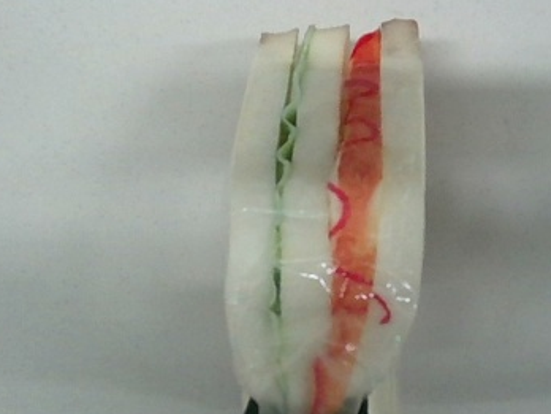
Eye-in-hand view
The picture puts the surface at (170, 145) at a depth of 23 cm.
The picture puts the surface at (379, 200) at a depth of 14 cm.
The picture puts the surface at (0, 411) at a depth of 28 cm.
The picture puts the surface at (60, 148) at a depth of 24 cm.
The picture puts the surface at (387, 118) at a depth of 15 cm.
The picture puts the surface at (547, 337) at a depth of 25 cm.
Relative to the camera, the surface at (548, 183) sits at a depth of 23 cm.
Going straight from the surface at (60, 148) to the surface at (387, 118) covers 14 cm.
